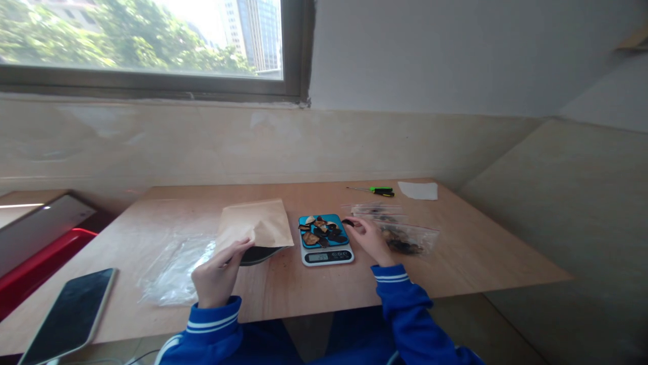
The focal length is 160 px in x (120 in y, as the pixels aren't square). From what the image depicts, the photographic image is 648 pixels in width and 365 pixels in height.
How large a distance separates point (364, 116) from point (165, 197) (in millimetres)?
790

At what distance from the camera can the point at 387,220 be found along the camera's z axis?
1.683 feet

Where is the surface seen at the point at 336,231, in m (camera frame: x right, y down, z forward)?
(0.033, 0.184, 0.458)

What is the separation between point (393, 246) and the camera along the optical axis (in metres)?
0.458

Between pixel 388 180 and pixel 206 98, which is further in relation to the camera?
pixel 388 180

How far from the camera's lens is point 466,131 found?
0.657 meters

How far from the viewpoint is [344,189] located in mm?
687

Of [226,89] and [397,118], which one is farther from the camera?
[397,118]

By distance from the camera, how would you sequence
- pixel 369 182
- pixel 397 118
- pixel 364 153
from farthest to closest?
pixel 369 182 → pixel 364 153 → pixel 397 118

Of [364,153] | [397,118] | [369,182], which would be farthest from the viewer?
[369,182]

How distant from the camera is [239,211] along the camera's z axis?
441mm

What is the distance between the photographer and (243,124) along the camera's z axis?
47.9cm

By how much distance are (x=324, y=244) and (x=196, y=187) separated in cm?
57.6

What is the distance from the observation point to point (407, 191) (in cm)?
71.2

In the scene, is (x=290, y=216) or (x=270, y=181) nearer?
(x=290, y=216)

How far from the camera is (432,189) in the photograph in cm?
73.7

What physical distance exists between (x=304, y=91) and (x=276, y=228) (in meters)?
0.489

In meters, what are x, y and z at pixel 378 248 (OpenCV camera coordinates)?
(0.113, 0.187, 0.353)

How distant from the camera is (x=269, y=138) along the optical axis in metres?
0.524

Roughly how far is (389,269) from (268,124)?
1.885ft

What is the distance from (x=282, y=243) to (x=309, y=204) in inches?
10.05

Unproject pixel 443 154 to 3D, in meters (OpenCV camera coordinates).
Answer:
(0.486, -0.151, 0.716)

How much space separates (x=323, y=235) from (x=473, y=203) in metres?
0.792
